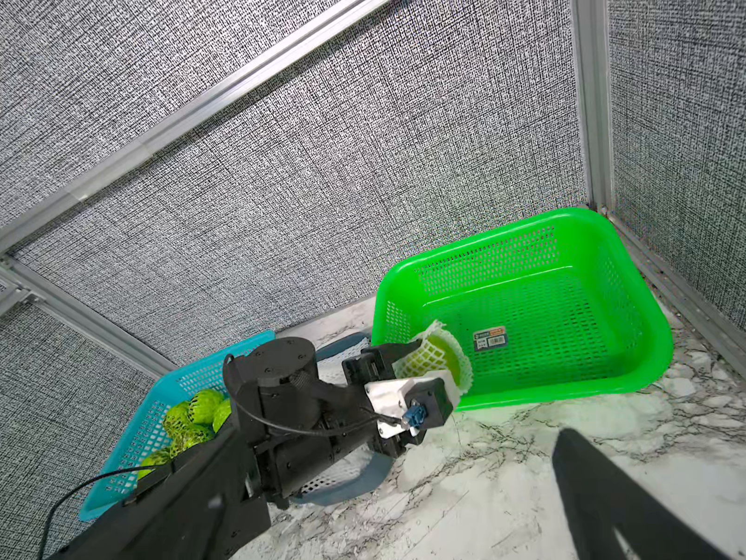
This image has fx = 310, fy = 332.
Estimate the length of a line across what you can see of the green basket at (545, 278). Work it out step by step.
Physical size ≈ 38.2 cm
Edges: (373, 327), (651, 293)
Apparent size = √((651 − 373)² + (327 − 293)²) = 280 px
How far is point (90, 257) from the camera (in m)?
0.685
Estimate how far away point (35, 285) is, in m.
0.712
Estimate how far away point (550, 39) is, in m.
0.459
